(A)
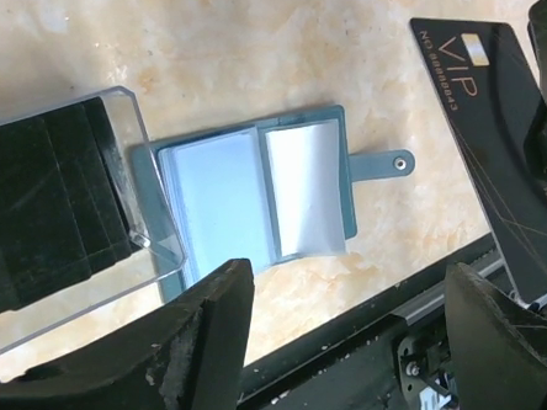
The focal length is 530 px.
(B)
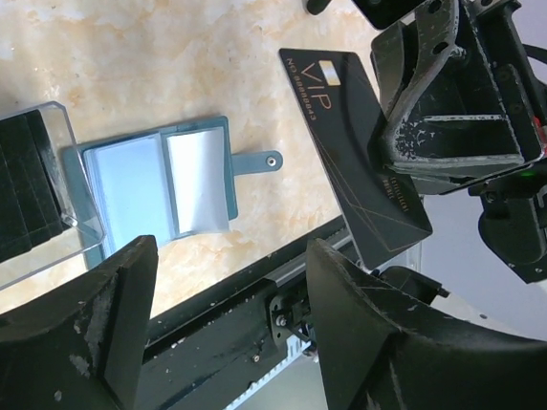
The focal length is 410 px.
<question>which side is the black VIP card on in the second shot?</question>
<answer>Right.</answer>
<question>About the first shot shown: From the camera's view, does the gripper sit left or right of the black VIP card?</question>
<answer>Left.</answer>
